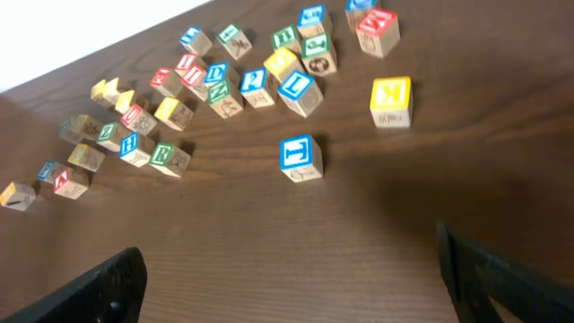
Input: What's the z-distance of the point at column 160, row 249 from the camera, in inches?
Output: About 12.3 in.
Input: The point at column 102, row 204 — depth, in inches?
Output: About 15.4 in.
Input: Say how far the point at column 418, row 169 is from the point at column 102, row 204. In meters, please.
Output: About 0.391 m.
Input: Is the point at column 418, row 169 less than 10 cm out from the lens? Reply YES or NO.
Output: NO.
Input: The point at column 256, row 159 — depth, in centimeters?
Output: About 31.1 cm.
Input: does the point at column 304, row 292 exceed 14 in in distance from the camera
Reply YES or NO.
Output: NO.
